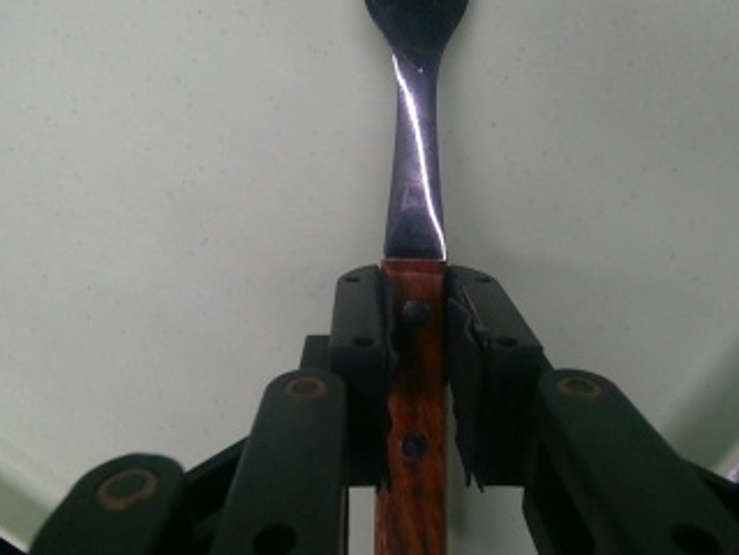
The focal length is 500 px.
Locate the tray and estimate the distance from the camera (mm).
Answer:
(114, 172), 134 mm

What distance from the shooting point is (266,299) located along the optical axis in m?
0.133

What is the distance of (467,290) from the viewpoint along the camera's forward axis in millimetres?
87

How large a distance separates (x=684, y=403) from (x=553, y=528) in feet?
0.230

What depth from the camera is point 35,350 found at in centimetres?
15.0

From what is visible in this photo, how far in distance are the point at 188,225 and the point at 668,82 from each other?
11.8 centimetres

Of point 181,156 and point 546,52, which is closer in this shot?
point 546,52

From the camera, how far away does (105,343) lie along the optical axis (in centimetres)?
14.5

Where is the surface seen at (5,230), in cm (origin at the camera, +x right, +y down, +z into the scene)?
(-10.5, -1.4, 14.4)

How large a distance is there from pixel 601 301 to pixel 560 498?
0.063 m

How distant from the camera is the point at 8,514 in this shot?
155 millimetres

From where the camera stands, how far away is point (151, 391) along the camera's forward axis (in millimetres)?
145

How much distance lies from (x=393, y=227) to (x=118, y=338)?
0.095 m

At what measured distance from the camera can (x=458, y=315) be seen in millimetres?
86

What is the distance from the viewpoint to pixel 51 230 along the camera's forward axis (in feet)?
0.463

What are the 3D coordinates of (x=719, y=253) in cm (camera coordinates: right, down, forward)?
(7.7, -0.5, 10.9)

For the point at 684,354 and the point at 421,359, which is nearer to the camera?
the point at 421,359

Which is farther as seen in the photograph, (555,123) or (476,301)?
(555,123)
